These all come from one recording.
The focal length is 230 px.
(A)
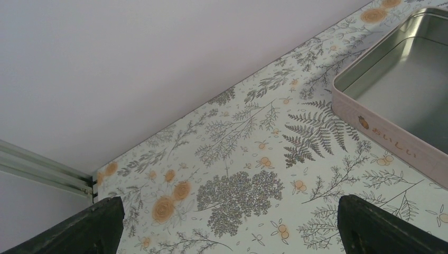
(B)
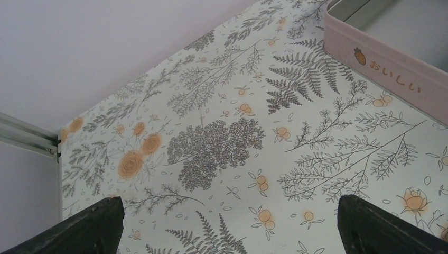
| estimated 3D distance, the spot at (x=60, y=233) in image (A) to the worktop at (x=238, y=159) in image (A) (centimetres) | 30.3 |
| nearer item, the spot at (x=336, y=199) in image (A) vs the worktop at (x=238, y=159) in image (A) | spot at (x=336, y=199) in image (A) |
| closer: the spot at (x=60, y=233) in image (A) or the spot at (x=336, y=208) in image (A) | spot at (x=60, y=233) in image (A) |
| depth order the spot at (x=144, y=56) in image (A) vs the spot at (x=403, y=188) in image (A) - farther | spot at (x=144, y=56) in image (A) |
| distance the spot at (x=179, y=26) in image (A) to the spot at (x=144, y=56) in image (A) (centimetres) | 7.1 |
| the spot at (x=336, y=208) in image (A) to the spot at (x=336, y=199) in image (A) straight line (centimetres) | 1.1 |
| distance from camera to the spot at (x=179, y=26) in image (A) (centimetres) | 33.8 |
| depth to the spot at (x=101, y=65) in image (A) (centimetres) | 33.6 |
